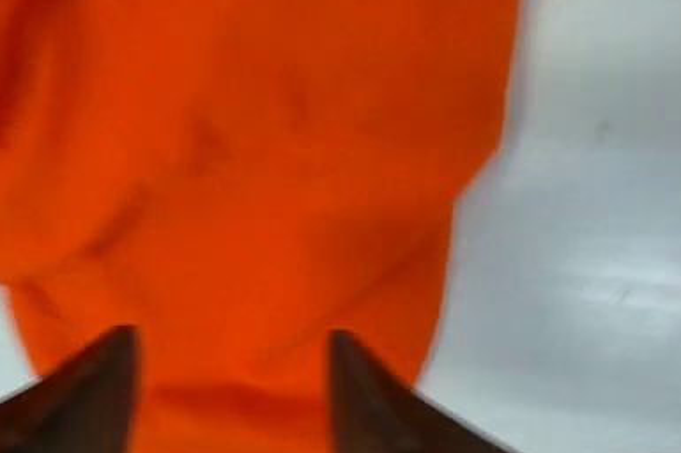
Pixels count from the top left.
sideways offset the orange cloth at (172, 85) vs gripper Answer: 20 millimeters left.
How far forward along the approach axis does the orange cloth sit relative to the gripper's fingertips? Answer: About 92 millimeters.
